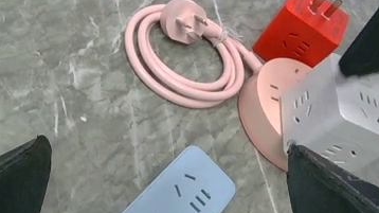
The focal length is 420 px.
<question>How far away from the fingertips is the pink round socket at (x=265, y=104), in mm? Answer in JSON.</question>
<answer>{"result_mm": 187}</answer>
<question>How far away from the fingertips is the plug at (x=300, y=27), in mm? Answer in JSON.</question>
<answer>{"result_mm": 252}</answer>
